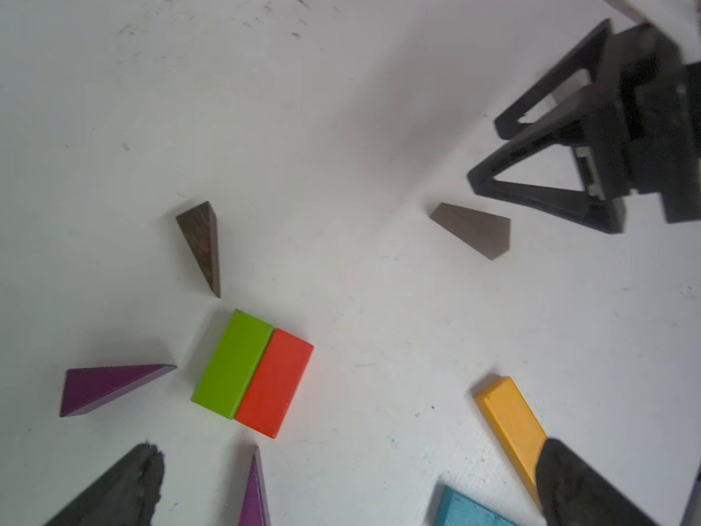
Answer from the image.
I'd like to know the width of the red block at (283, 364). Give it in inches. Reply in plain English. The red block at (283, 364) is approximately 1.1 in in width.
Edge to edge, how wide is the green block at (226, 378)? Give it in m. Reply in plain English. The width of the green block at (226, 378) is 0.029 m.
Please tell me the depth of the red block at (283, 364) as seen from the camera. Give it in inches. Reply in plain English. The camera is separated from the red block at (283, 364) by 10.0 in.
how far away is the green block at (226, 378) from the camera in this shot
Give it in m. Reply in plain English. The green block at (226, 378) sits 0.246 m from the camera.
